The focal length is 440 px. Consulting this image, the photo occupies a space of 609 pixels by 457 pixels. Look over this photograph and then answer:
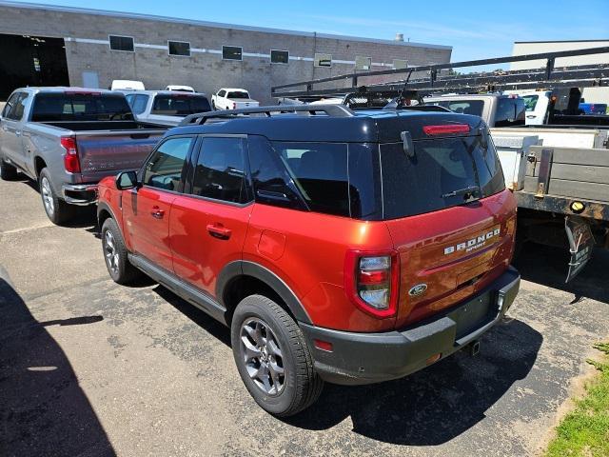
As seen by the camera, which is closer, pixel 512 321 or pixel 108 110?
pixel 512 321

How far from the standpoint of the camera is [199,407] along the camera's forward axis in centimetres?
298

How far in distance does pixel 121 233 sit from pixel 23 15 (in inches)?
1105

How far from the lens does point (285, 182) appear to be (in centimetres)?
264

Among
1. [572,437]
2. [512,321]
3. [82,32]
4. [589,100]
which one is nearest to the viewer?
[572,437]

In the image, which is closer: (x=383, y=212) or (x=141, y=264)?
(x=383, y=212)

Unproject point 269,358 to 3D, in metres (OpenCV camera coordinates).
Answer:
(-0.23, 0.84, 2.85)

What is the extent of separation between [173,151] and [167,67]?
28.7 metres

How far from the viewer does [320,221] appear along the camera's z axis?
7.83 ft

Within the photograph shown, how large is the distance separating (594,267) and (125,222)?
5.70 metres

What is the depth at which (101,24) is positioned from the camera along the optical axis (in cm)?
2703

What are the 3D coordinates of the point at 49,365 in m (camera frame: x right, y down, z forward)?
(-1.99, 1.07, 3.42)

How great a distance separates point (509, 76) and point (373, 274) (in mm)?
7666

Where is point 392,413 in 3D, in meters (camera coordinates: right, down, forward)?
(0.59, 1.25, 2.96)

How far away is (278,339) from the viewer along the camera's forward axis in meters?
2.65

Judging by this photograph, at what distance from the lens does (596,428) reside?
2.76 m

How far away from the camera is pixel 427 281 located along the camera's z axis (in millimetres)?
2406

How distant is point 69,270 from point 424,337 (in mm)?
4573

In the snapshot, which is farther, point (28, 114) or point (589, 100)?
point (589, 100)

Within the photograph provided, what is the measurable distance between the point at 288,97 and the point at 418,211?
13.2 meters

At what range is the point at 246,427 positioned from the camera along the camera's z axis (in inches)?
111

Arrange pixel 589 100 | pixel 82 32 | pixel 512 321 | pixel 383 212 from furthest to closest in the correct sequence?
1. pixel 589 100
2. pixel 82 32
3. pixel 512 321
4. pixel 383 212

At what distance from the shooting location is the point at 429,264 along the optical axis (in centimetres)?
239
